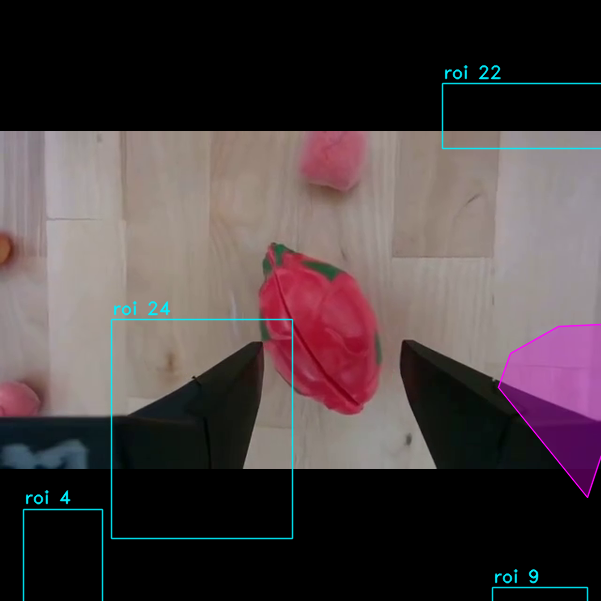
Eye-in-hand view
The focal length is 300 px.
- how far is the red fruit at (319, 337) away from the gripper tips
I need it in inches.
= 0.3
